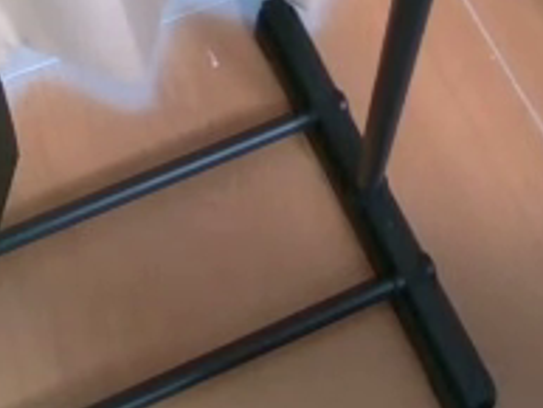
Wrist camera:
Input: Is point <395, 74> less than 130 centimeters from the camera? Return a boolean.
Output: True
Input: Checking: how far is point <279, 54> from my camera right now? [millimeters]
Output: Roughly 847 millimeters from the viewpoint.
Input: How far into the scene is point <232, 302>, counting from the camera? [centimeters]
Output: It's about 77.9 centimeters away.
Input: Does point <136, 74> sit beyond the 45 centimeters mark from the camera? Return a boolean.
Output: True
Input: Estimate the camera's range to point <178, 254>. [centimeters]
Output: 79.4 centimeters, roughly.
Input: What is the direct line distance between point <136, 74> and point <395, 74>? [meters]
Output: My estimate is 0.308 meters.
